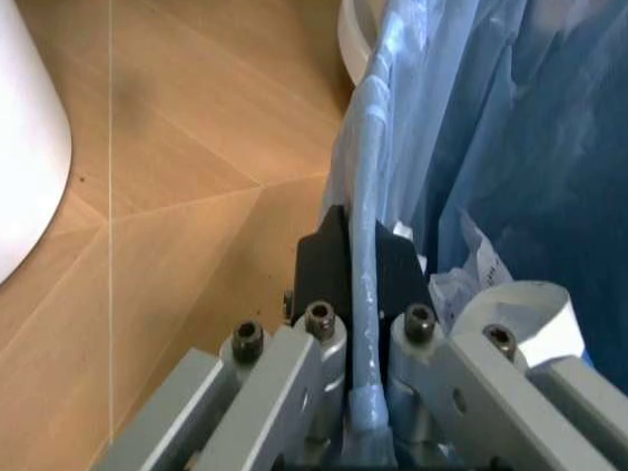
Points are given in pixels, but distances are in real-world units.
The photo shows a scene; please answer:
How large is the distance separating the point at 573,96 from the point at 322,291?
17.8 centimetres

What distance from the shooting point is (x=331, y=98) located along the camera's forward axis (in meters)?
0.584

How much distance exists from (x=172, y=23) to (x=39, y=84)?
0.254m

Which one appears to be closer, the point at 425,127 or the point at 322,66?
the point at 425,127

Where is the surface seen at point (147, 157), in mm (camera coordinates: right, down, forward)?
(-231, -82, 501)

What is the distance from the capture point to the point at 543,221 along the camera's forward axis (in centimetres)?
22.4

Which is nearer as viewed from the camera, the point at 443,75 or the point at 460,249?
the point at 443,75

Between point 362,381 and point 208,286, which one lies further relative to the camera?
point 208,286

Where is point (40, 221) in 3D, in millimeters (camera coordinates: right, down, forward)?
(-322, -13, 424)

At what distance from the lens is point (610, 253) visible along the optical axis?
206mm

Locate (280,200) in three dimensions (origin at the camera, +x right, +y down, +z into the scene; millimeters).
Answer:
(-47, -36, 501)

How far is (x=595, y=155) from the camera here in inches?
7.70

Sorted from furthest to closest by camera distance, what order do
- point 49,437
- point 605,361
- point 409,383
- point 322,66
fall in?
1. point 322,66
2. point 49,437
3. point 605,361
4. point 409,383

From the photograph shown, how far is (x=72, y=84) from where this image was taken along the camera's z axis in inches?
21.10

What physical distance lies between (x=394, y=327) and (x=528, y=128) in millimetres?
169

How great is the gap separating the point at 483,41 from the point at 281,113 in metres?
0.407

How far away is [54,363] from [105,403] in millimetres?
67

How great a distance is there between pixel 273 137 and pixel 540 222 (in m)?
0.392

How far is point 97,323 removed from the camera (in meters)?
0.407

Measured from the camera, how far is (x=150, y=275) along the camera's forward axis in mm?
436

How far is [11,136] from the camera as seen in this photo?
36.3 cm

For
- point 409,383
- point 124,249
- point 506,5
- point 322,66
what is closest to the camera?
point 409,383

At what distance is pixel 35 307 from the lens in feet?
1.329
